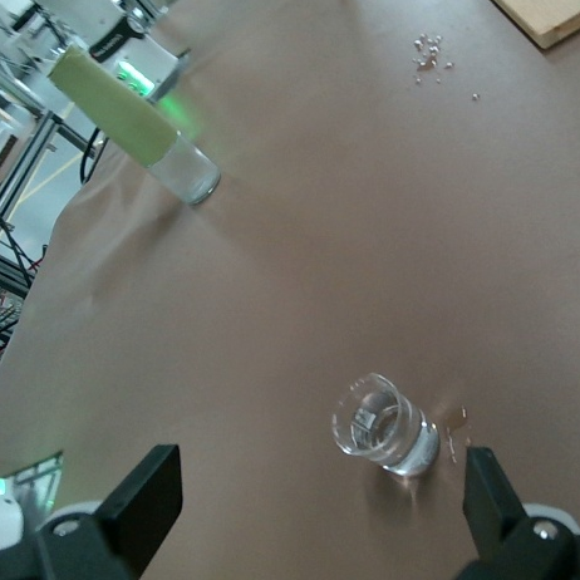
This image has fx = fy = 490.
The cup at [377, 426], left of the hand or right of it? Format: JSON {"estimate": "right"}
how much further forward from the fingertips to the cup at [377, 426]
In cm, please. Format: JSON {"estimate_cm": 16}
